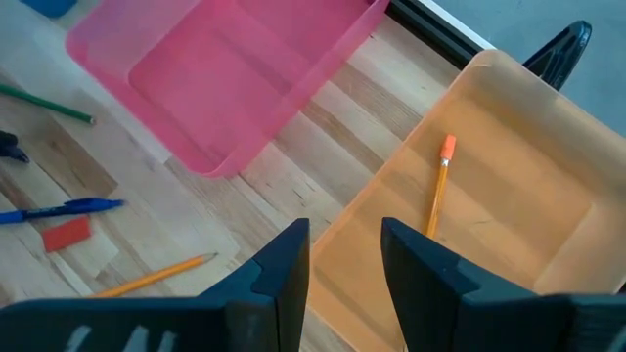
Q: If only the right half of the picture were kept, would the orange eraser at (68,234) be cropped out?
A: yes
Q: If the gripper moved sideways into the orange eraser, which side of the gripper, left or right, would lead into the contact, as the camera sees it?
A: left
